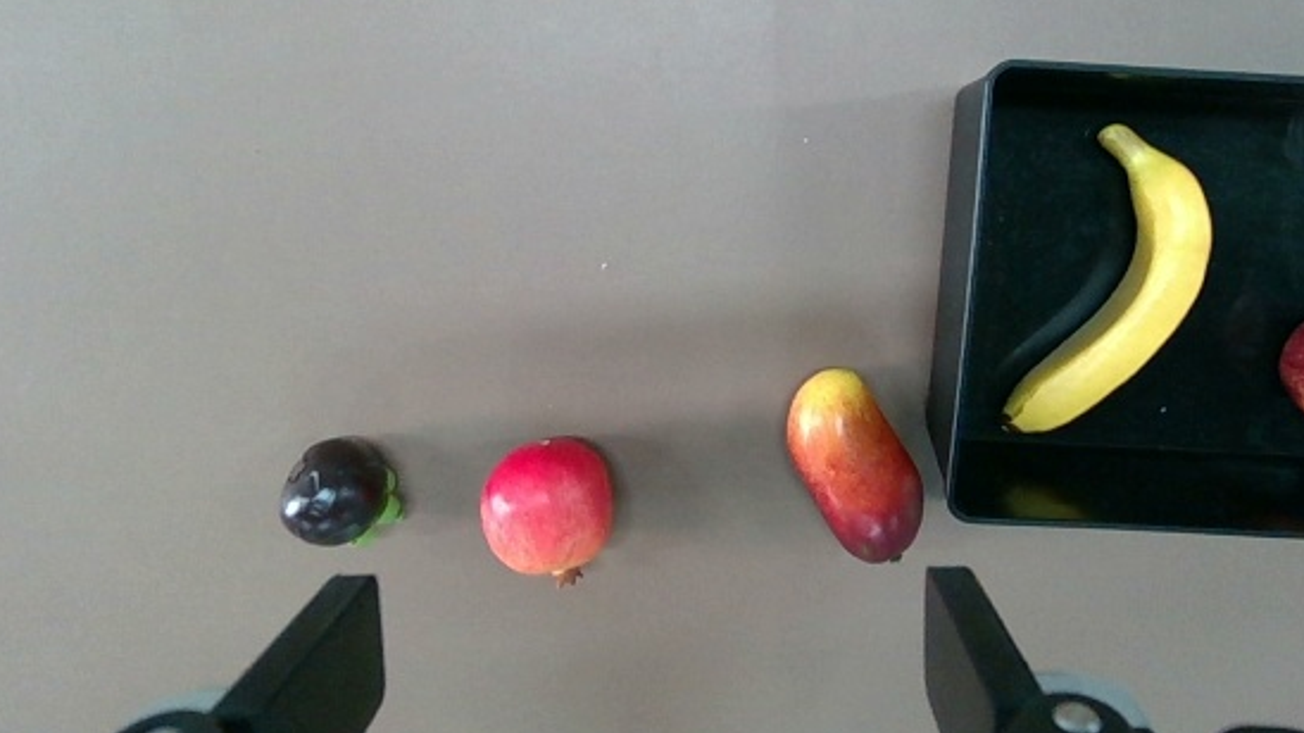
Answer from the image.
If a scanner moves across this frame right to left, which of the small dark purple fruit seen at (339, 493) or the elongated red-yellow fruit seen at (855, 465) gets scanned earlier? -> The elongated red-yellow fruit.
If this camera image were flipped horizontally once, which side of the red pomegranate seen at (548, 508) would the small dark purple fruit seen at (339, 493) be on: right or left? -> Right.
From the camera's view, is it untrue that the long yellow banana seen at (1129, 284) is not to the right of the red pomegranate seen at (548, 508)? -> Yes.
